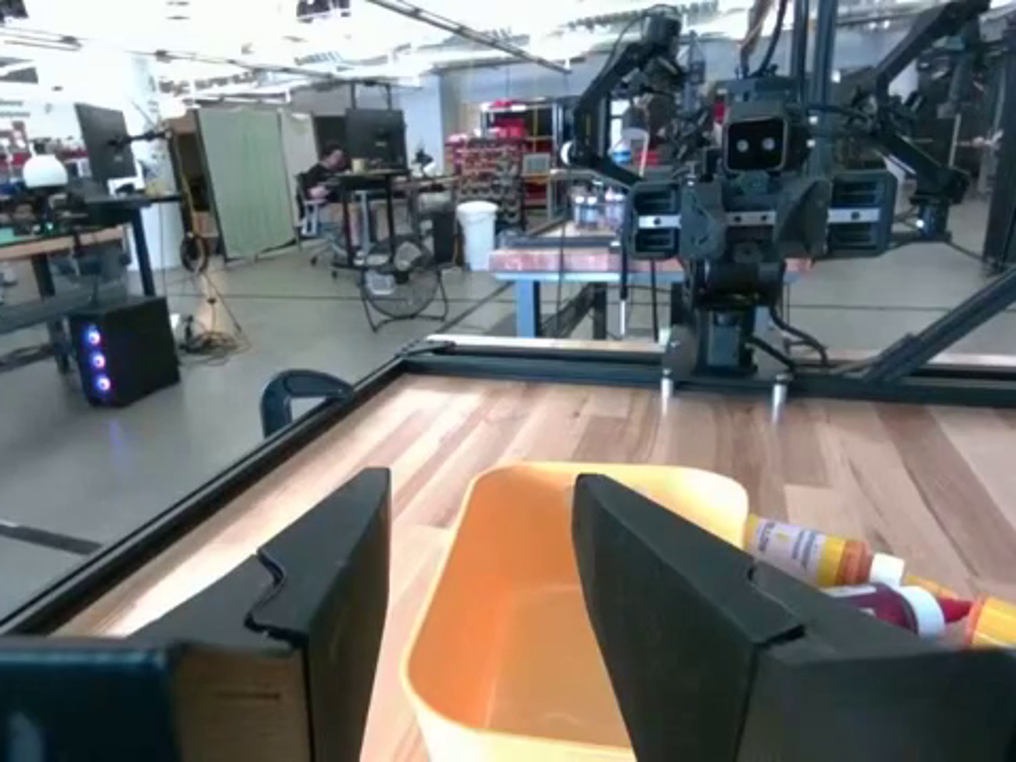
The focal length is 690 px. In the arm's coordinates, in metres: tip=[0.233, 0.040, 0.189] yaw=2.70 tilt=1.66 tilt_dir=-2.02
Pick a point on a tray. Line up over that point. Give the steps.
Tray: pixel (566, 614)
Where the gripper would land: below the picture
Error right in the picture: about 0.058 m
Error up in the picture: about 0.242 m
Picture right, in the arm's axes = (cos(yaw), sin(yaw)) = (cos(2.70), sin(2.70)) = (-0.904, 0.427)
Picture up, in the arm's axes = (-sin(yaw), cos(yaw)) = (-0.427, -0.904)
Move = error right * picture right + error up * picture up = 0.058 * (-0.904, 0.427) + 0.242 * (-0.427, -0.904) = (-0.156, -0.194) m
New position = tip + move = (0.233, 0.040) + (-0.156, -0.194) = (0.077, -0.154) m
Distance to move = sqrt((-0.156)^2 + (-0.194)^2) = 0.249 m
Lined up before moving (within 0.02 m)? 0.249 >= 0.02, so no
